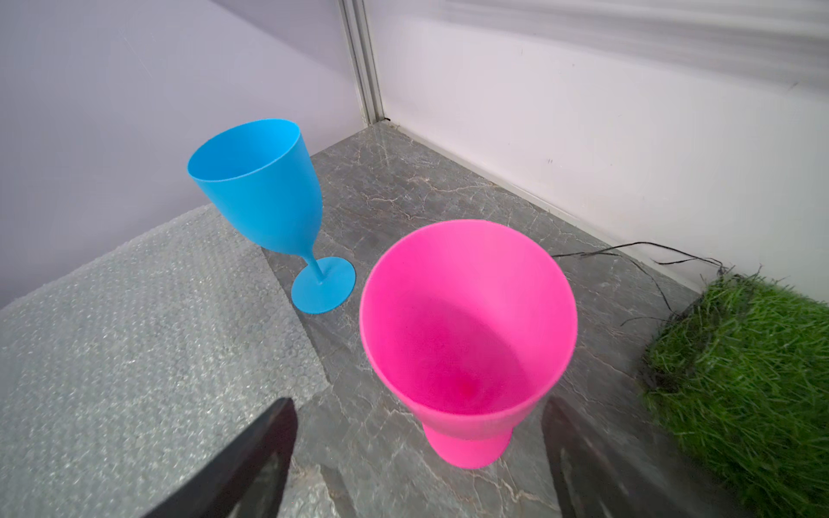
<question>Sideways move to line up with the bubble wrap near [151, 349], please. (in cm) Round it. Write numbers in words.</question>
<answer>left by twenty-eight centimetres</answer>
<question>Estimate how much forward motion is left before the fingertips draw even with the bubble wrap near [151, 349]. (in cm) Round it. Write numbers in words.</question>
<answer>seventeen centimetres</answer>
